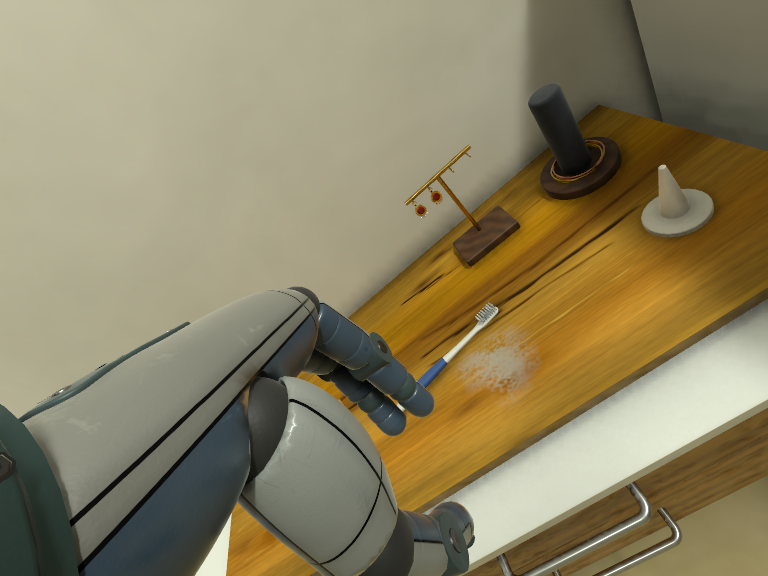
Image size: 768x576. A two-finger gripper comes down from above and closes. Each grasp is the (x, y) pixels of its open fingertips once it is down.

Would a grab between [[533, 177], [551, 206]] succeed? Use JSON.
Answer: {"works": false, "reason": "finger_hits_object"}

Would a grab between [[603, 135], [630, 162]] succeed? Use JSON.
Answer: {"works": false, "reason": "slips"}

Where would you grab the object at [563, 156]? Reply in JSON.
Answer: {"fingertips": [[530, 129], [578, 100]]}

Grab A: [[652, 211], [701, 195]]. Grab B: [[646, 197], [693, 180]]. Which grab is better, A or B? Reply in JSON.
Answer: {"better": "B", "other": "misses"}

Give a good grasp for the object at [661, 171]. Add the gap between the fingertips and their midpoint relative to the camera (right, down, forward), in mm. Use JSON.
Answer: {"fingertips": [[648, 196], [692, 182]], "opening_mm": 35, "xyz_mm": [281, -97, 365]}

